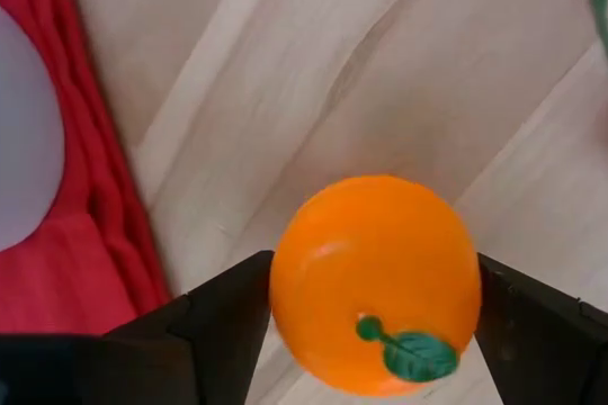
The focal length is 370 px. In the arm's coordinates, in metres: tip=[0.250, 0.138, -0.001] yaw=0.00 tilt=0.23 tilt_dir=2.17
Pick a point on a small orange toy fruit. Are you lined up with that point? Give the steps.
Small orange toy fruit: pixel (376, 280)
Going straight down, the gripper lands at: (362, 269)
Offset right in the image ≈ 0.004 m
Offset up in the image ≈ 0.010 m (as if seen from straight overhead; perspective puts the point's pixel below the landing spot)
Image right, in the arm's axes = (cos(yaw), sin(yaw)) = (cos(0.00), sin(0.00)) = (1.000, 0.000)
Image up, in the arm's axes = (-sin(yaw), cos(yaw)) = (0.000, 1.000)
Move = offset right · image right + offset up · image up = 0.004 · (1.000, 0.000) + 0.010 · (0.000, 1.000) = (0.004, 0.010) m
Goal = tip + move = (0.250, 0.138) + (0.004, 0.010) = (0.254, 0.148) m
Distance to move = √(0.004² + 0.010²) = 0.011 m
Lined up (within 0.02 m)? 0.011 < 0.02, so yes
